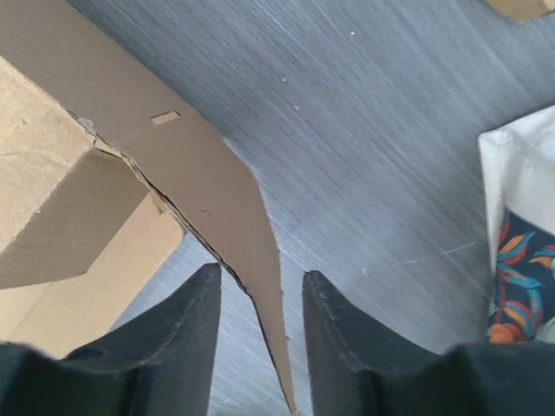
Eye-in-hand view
Query: Depth estimate for pixel x=341, y=12, please.
[a] 9 cm [b] 30 cm [c] 16 cm
Result: [b]
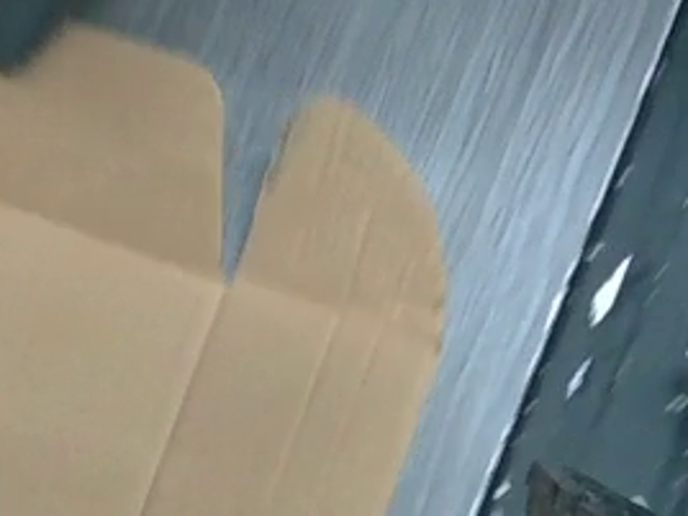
Query: Depth estimate for pixel x=291, y=401, please.
[a] 13 cm [b] 27 cm
Result: [b]
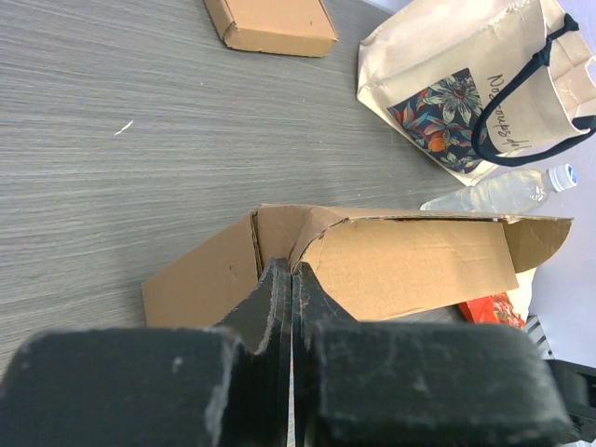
Query: Depth estimate for pixel x=134, y=227, please.
[a] 31 cm [b] 19 cm
Result: [a]
